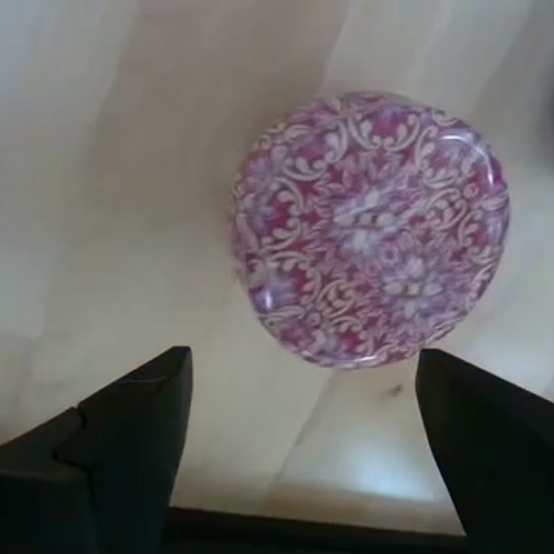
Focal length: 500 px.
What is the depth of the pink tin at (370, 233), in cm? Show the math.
True size ~ 5.9 cm
Endpoints: (370, 93), (370, 367)
Size in the image = 367 - 93 = 274 px
Depth = focal length * true size / size in the image = 500 * 5.9 / 274 = 10.8 cm
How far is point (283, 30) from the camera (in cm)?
11.5
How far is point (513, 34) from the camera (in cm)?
12.9
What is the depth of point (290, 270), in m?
0.104
